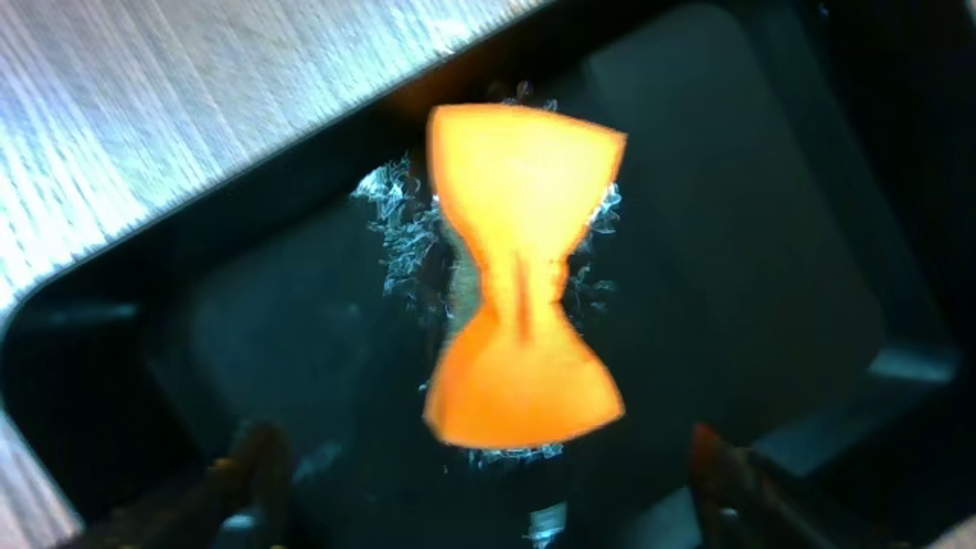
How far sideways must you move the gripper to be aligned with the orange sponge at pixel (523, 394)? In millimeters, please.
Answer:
10 millimeters right or so.
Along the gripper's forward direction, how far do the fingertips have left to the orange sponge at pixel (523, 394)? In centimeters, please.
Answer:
Estimated 3.4 centimeters.
